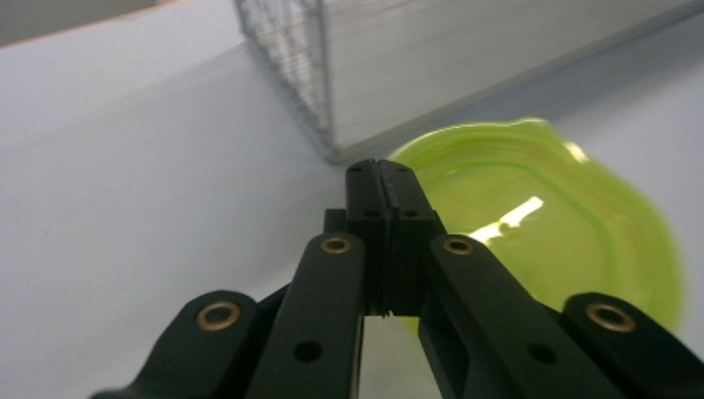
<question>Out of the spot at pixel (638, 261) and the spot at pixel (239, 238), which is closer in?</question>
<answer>The spot at pixel (638, 261).</answer>
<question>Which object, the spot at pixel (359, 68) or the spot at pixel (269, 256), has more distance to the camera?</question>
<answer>The spot at pixel (359, 68).</answer>
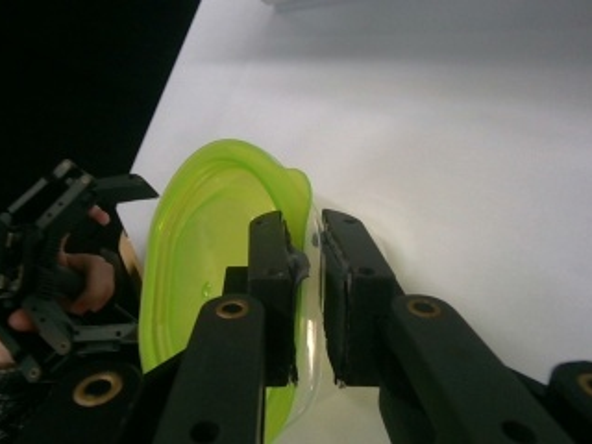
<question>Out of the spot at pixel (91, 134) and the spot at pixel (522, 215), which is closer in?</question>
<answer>The spot at pixel (522, 215).</answer>
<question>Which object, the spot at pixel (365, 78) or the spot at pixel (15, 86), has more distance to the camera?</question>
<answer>The spot at pixel (15, 86).</answer>
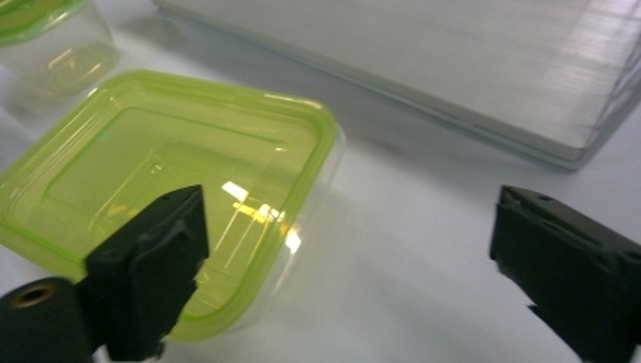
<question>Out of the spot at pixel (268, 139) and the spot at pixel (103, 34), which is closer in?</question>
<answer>The spot at pixel (268, 139).</answer>
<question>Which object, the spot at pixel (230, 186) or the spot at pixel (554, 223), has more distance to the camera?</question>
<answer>The spot at pixel (230, 186).</answer>
